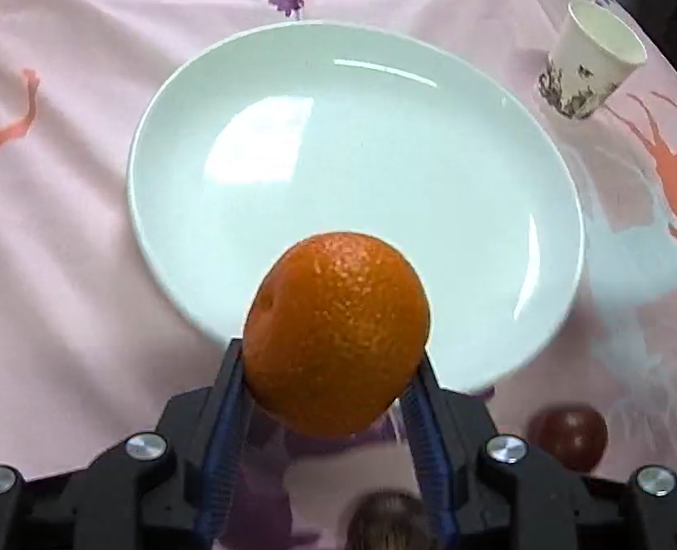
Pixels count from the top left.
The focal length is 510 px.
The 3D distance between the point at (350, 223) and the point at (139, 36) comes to 20.2 cm.
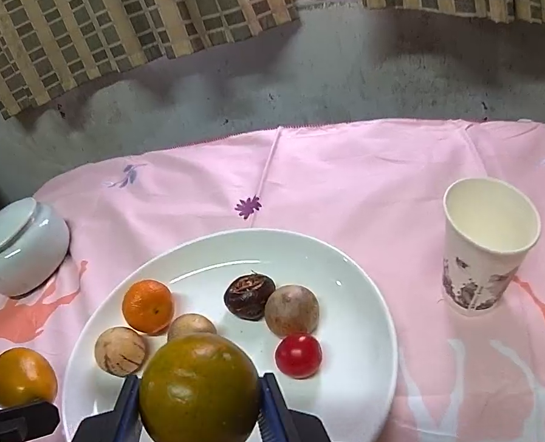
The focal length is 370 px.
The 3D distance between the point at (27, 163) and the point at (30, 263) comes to 101.2 cm.
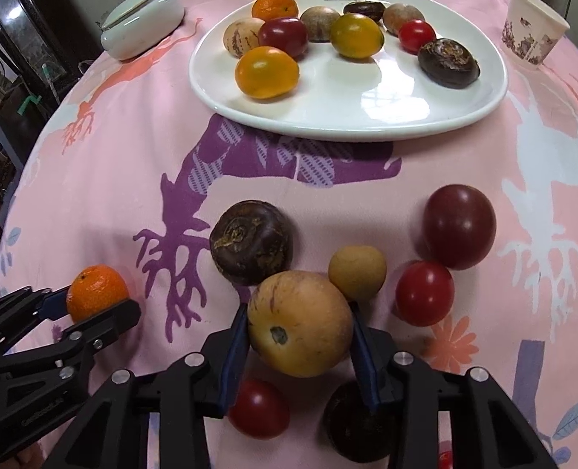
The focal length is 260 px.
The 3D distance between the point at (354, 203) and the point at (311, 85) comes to 9.9 cm.
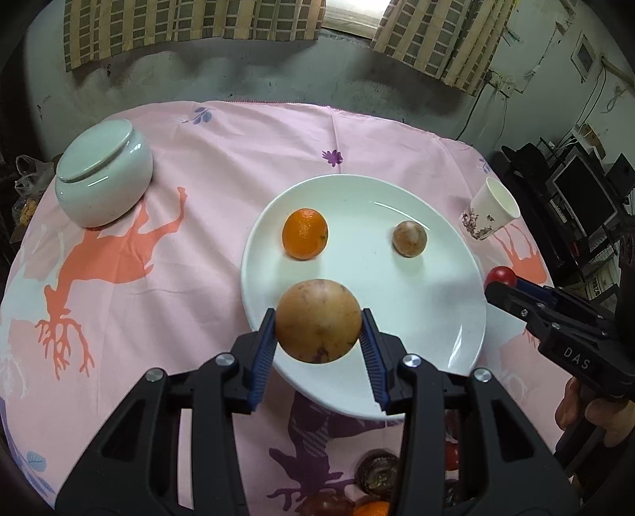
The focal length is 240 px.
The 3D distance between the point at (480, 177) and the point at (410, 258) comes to 32.7 cm.
